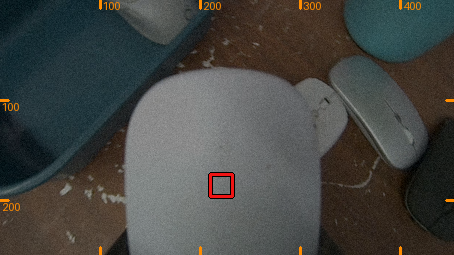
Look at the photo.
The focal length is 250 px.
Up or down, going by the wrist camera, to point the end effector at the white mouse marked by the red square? up
